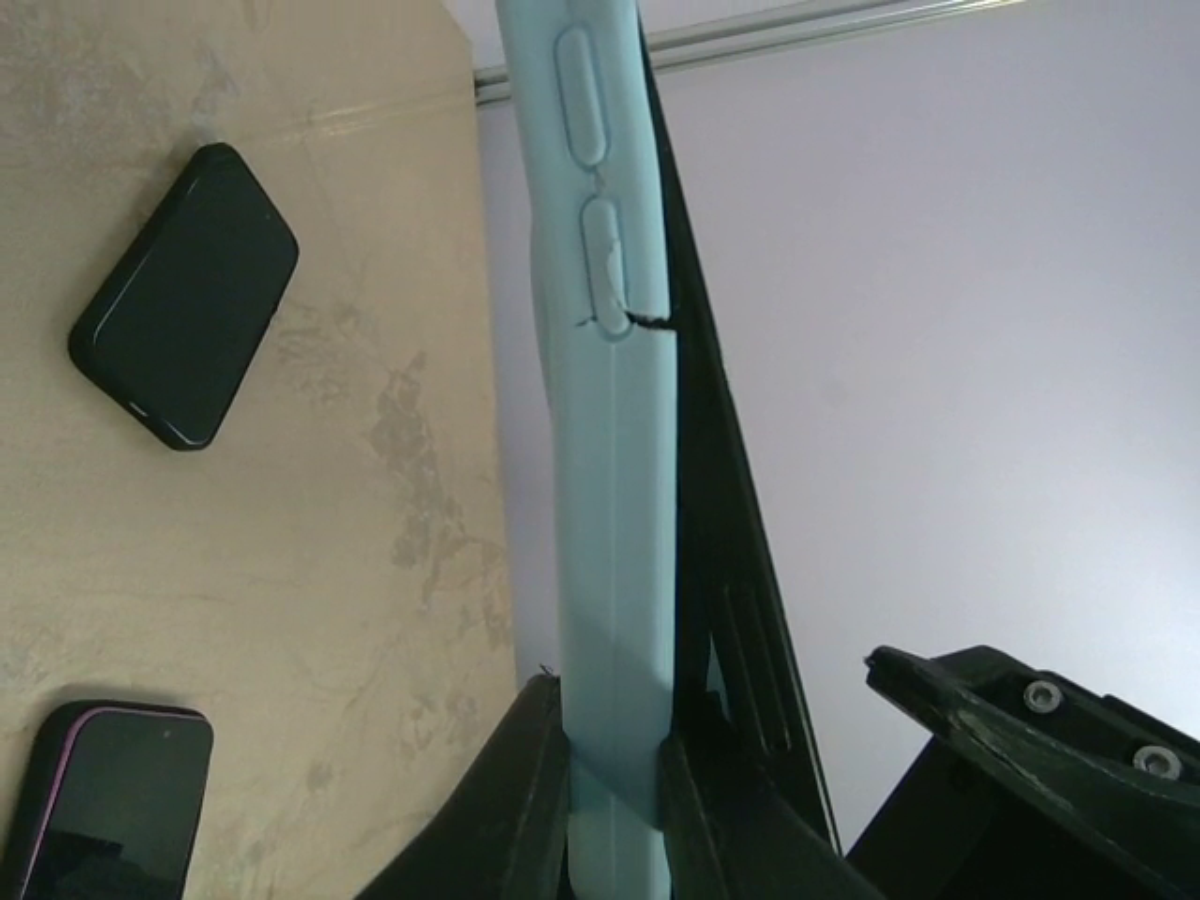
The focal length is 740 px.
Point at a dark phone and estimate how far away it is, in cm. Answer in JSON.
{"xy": [169, 336], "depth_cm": 32.3}
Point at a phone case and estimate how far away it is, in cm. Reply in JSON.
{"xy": [64, 722], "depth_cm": 26.3}
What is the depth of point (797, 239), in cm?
75.1
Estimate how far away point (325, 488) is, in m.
0.447
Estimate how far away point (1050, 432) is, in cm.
70.0
